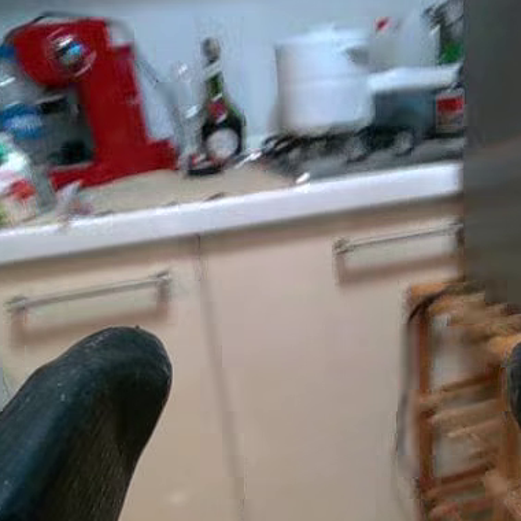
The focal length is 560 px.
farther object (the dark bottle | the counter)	The dark bottle.
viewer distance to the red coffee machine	89.0 centimetres.
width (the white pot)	15.9 centimetres.
